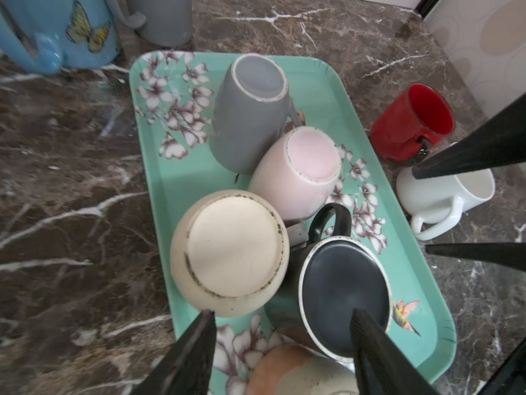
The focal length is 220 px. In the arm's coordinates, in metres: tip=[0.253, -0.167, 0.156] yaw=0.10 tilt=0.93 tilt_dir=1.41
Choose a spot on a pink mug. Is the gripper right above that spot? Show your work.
Pink mug: pixel (296, 176)
Going straight down, the gripper lands at: (256, 316)
Error right in the image ≈ 0.024 m
Error up in the image ≈ 0.093 m
Image right, in the arm's axes = (cos(yaw), sin(yaw)) = (cos(0.10), sin(0.10)) = (0.995, 0.100)
Image up, in the arm's axes = (-sin(yaw), cos(yaw)) = (-0.100, 0.995)
Move = error right × image right + error up × image up = 0.024 × (0.995, 0.100) + 0.093 × (-0.100, 0.995) = (0.015, 0.095) m
Target = tip + move = (0.253, -0.167) + (0.015, 0.095) = (0.268, -0.072) m
Distance to move = √(0.015² + 0.095²) = 0.096 m
Lined up (within 0.02 m)? 0.096 ≥ 0.02, so no
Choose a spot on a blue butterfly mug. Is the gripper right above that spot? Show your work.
Blue butterfly mug: pixel (70, 28)
Going straight down, the gripper lands at: (256, 316)
Error right in the image ≈ -0.186 m
Error up in the image ≈ 0.235 m
Image right, in the arm's axes = (cos(yaw), sin(yaw)) = (cos(0.10), sin(0.10)) = (0.995, 0.100)
Image up, in the arm's axes = (-sin(yaw), cos(yaw)) = (-0.100, 0.995)
Move = error right × image right + error up × image up = -0.186 × (0.995, 0.100) + 0.235 × (-0.100, 0.995) = (-0.209, 0.215) m
Target = tip + move = (0.253, -0.167) + (-0.209, 0.215) = (0.044, 0.048) m
Distance to move = √((-0.209)² + 0.215²) = 0.300 m
Lined up (within 0.02 m)? 0.300 ≥ 0.02, so no
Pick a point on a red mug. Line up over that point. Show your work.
Red mug: pixel (416, 122)
Going straight down, the gripper lands at: (256, 316)
Error right in the image ≈ 0.209 m
Error up in the image ≈ 0.213 m
Image right, in the arm's axes = (cos(yaw), sin(yaw)) = (cos(0.10), sin(0.10)) = (0.995, 0.100)
Image up, in the arm's axes = (-sin(yaw), cos(yaw)) = (-0.100, 0.995)
Move = error right × image right + error up × image up = 0.209 × (0.995, 0.100) + 0.213 × (-0.100, 0.995) = (0.187, 0.233) m
Target = tip + move = (0.253, -0.167) + (0.187, 0.233) = (0.440, 0.066) m
Distance to move = √(0.187² + 0.233²) = 0.299 m
Lined up to begin with (within 0.02 m)? 0.299 ≥ 0.02, so no
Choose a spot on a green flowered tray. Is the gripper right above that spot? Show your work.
Green flowered tray: pixel (175, 80)
Going straight down, the gripper lands at: (256, 316)
Error right in the image ≈ -0.101 m
Error up in the image ≈ 0.255 m
Image right, in the arm's axes = (cos(yaw), sin(yaw)) = (cos(0.10), sin(0.10)) = (0.995, 0.100)
Image up, in the arm's axes = (-sin(yaw), cos(yaw)) = (-0.100, 0.995)
Move = error right × image right + error up × image up = -0.101 × (0.995, 0.100) + 0.255 × (-0.100, 0.995) = (-0.126, 0.244) m
Target = tip + move = (0.253, -0.167) + (-0.126, 0.244) = (0.127, 0.077) m
Distance to move = √((-0.126)² + 0.244²) = 0.275 m
Lined up (within 0.02 m)? 0.275 ≥ 0.02, so no
